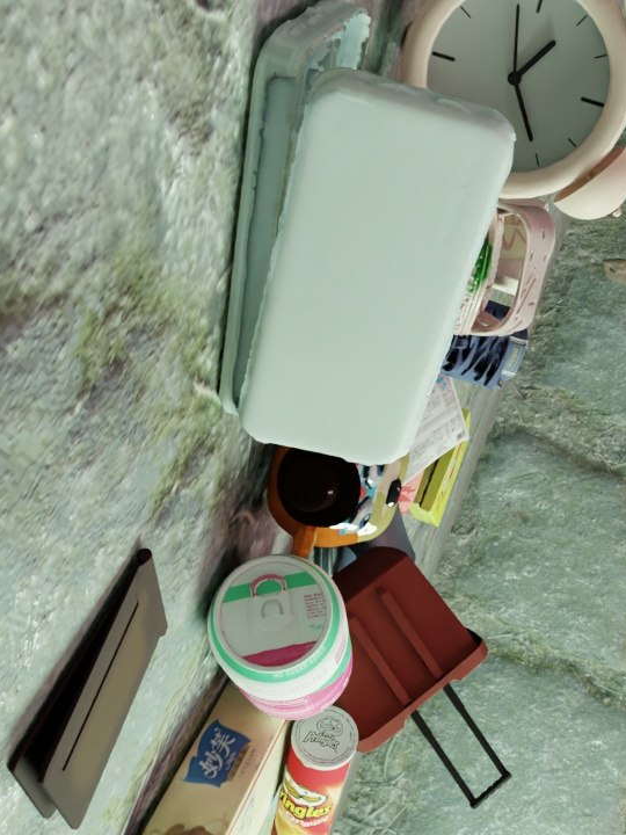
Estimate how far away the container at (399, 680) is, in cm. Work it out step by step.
Opposite edges: (367, 548), (475, 807)
Physical size across the view ~ 24.0 cm
Apparent size = sqrt((475 - 367)**2 + (807 - 548)**2) = 281 px
Focal length ~ 1060 px
Depth = focal length * physical size / apparent size = 1060 * 24.0 / 281 = 90.5 cm
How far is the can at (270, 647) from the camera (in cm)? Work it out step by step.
Opposite edges: (281, 555), (282, 719)
Physical size across the view ~ 11.3 cm
Apparent size = sqrt((282 - 281)**2 + (719 - 555)**2) = 164 px
Depth = focal length * physical size / apparent size = 1060 * 11.3 / 164 = 73.0 cm
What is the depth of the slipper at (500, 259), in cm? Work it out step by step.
Opposite edges: (535, 200), (488, 337)
Physical size across the view ~ 10.2 cm
Apparent size = sqrt((535 - 488)**2 + (337 - 200)**2) = 145 px
Depth = focal length * physical size / apparent size = 1060 * 10.2 / 145 = 74.6 cm
